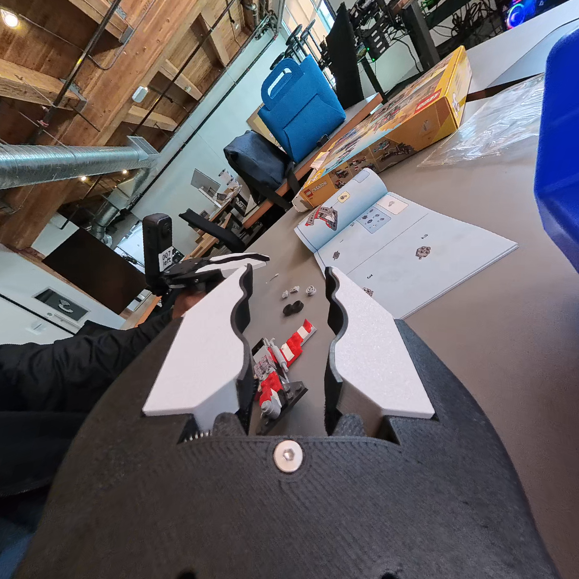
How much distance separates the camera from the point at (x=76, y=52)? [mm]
3342 mm
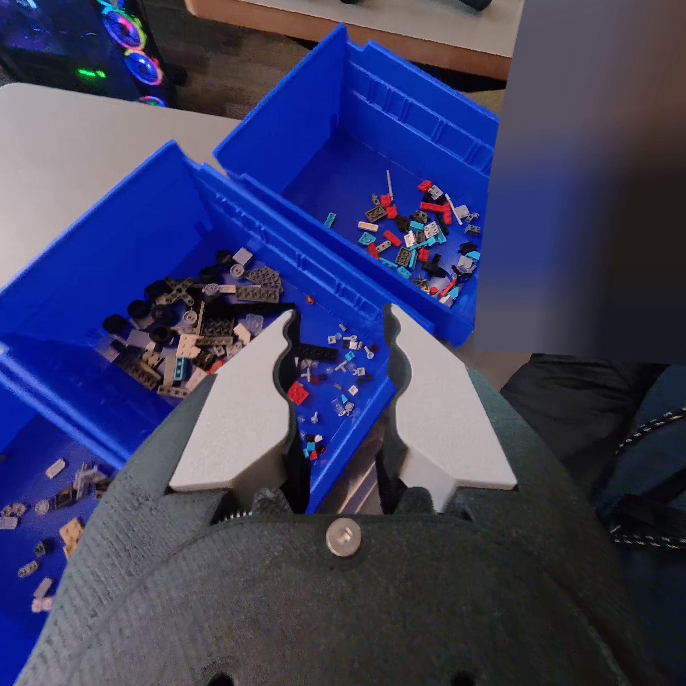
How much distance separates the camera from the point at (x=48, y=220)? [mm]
336 mm
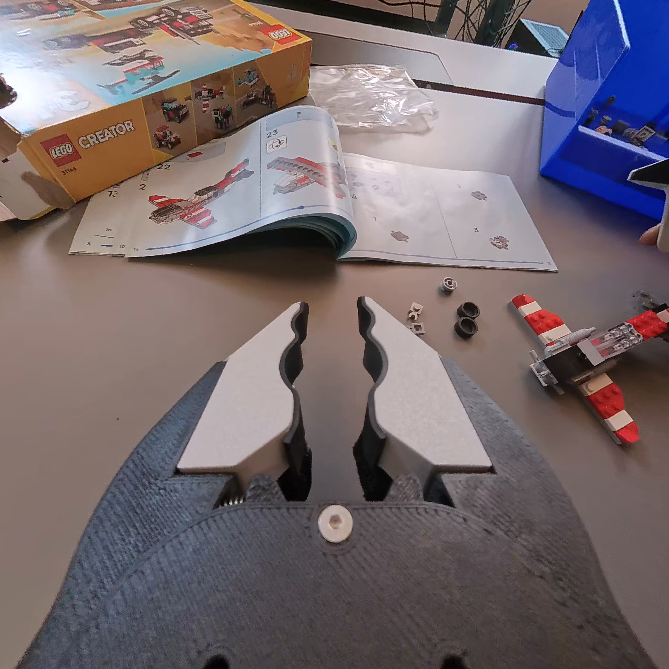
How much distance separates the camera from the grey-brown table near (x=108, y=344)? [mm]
161 mm
